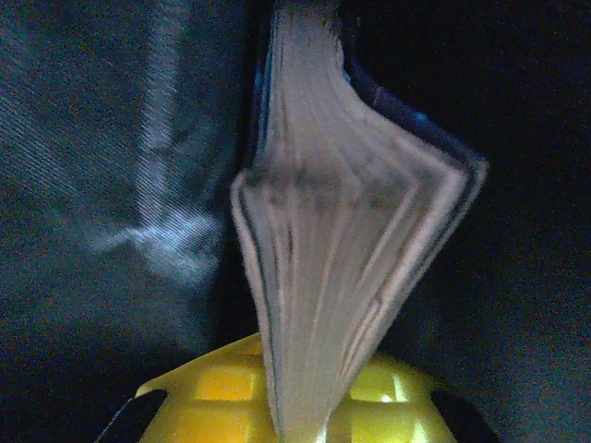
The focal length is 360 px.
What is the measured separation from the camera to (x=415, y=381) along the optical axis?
0.218 ft

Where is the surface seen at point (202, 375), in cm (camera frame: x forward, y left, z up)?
(7.0, 1.8, -3.0)

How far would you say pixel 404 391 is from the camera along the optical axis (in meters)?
0.065

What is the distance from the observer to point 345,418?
0.186 feet

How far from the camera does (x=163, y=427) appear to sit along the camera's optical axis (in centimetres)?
5.4

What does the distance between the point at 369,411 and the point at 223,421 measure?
24mm

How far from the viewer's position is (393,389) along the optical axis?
0.225 ft

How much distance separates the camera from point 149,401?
6.0 cm

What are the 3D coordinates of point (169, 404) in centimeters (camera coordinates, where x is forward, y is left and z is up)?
(5.9, 2.0, -3.0)

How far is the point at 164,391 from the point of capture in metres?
0.063

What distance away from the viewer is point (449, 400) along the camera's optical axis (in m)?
0.061

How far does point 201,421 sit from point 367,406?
0.027m
